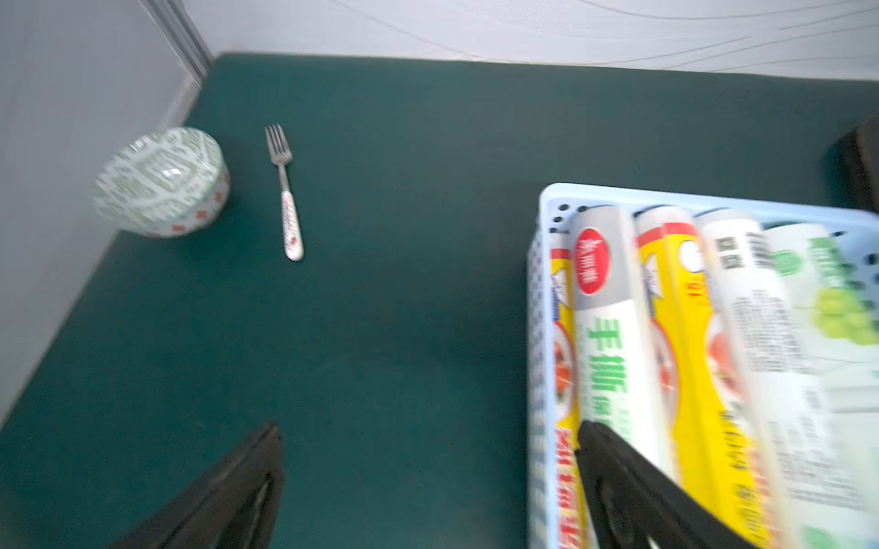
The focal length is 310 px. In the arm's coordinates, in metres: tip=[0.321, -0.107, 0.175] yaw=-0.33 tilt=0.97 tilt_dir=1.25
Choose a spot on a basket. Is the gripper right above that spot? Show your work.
Basket: pixel (572, 197)
Spot straight below the gripper: (441, 447)
Gap right in the image: about 0.107 m
Gap up in the image: about 0.161 m
Image right, in the arm's axes = (cos(yaw), sin(yaw)) = (cos(-0.33), sin(-0.33)) = (0.946, -0.324)
Image up, in the arm's axes = (-sin(yaw), cos(yaw)) = (0.324, 0.946)
Move = gap right * image right + gap up * image up = 0.107 * (0.946, -0.324) + 0.161 * (0.324, 0.946) = (0.153, 0.118) m
Target = tip + move = (0.321, -0.107) + (0.153, 0.118) = (0.474, 0.011) m
Distance to move = sqrt(0.153^2 + 0.118^2) = 0.193 m
Lined up (within 0.02 m)? 0.193 >= 0.02, so no
